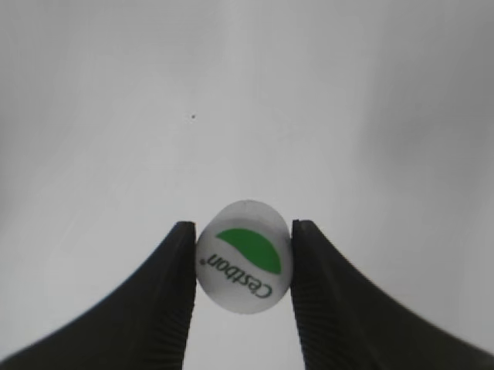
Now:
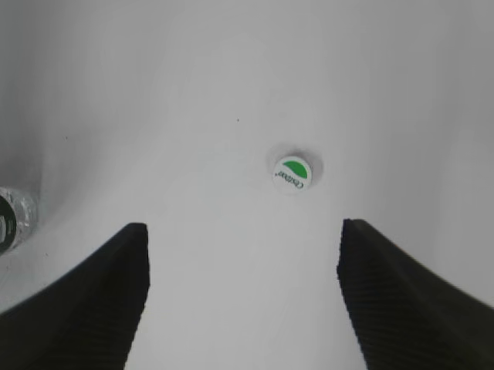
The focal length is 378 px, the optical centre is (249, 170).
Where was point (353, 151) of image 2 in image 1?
[372, 173]
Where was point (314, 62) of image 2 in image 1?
[315, 33]
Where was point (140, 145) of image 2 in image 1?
[56, 157]
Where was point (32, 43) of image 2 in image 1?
out of view
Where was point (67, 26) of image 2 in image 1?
out of view
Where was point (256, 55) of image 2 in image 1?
[224, 21]
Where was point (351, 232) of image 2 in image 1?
on the gripper
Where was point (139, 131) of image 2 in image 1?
[52, 137]
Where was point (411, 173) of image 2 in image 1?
[457, 207]
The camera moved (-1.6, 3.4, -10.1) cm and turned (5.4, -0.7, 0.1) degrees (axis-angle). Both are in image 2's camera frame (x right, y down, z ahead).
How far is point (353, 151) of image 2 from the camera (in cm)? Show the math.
Match in image 1: (372, 173)
Lens distortion: small
With the camera's turn undone = (372, 173) rotated by (-5.4, 0.7, -0.1) degrees = (378, 209)
Disparity in y = 209 - 151 = 58 px
Pixels from centre = 209 - 170 = 39 px
Depth = (focal length · move down - pixels from centre · move ahead) / disparity = (378 · 3.4 - 39 · (-10.1)) / 58 = (1285.2 - (-393.9)) / 58 = 1679.1 / 58 = 28.9 cm
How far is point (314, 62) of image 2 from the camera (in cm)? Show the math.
Match in image 1: (315, 33)
Lens distortion: small
With the camera's turn undone = (315, 33) rotated by (-5.4, 0.7, -0.1) degrees = (318, 72)
Disparity in y = 72 - 62 = 10 px
Pixels from centre = 72 - 170 = -98 px
Depth = (focal length · move down - pixels from centre · move ahead) / disparity = (378 · 3.4 - (-98) · (-10.1)) / 10 = (1285.2 - 989.8) / 10 = 295.4 / 10 = 29.5 cm
